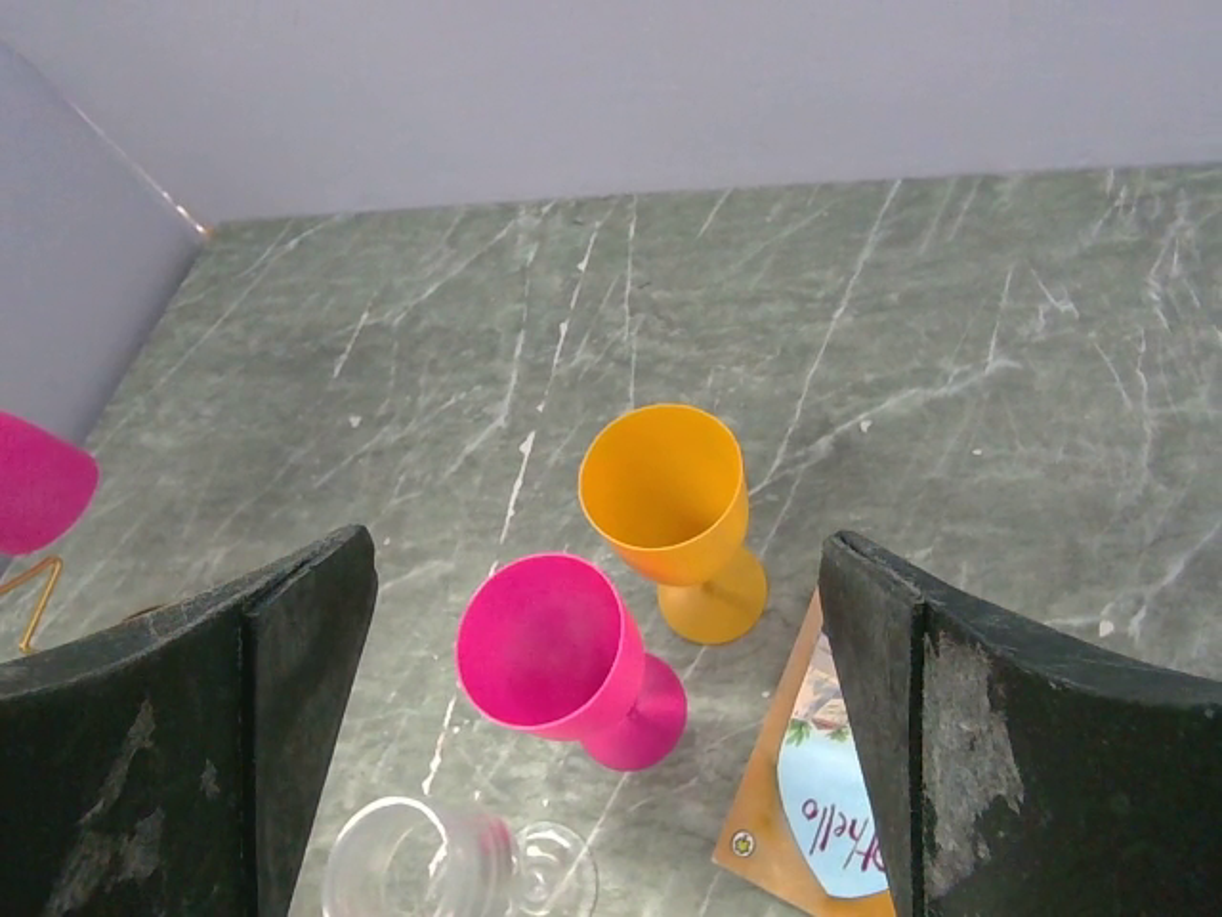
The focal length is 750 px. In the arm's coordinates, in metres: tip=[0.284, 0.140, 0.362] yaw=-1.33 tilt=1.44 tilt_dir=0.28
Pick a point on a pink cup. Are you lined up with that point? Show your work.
Pink cup: at (558, 667)
Going straight down, the gripper lands at: (784, 785)
Gap right in the image ≈ -0.110 m
Gap up in the image ≈ 0.054 m
Image right, in the arm's axes = (cos(yaw), sin(yaw)) = (cos(-1.33), sin(-1.33)) = (0.238, -0.971)
Image up, in the arm's axes = (-sin(yaw), cos(yaw)) = (0.971, 0.238)
Move = gap right × image right + gap up × image up = -0.110 × (0.238, -0.971) + 0.054 × (0.971, 0.238) = (0.026, 0.120) m
New position = tip + move = (0.284, 0.140) + (0.026, 0.120) = (0.310, 0.260) m
Length of the move = √(0.026² + 0.120²) = 0.123 m
Lined up (within 0.02 m)? 0.123 ≥ 0.02, so no
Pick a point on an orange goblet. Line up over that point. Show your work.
Orange goblet: at (663, 476)
Going straight down, the gripper lands at: (784, 785)
Gap right in the image ≈ -0.042 m
Gap up in the image ≈ 0.150 m
Image right, in the arm's axes = (cos(yaw), sin(yaw)) = (cos(-1.33), sin(-1.33)) = (0.238, -0.971)
Image up, in the arm's axes = (-sin(yaw), cos(yaw)) = (0.971, 0.238)
Move = gap right × image right + gap up × image up = -0.042 × (0.238, -0.971) + 0.150 × (0.971, 0.238) = (0.136, 0.076) m
New position = tip + move = (0.284, 0.140) + (0.136, 0.076) = (0.420, 0.216) m
Length of the move = √(0.136² + 0.076²) = 0.156 m
Lined up before the move (within 0.02 m)? 0.156 ≥ 0.02, so no
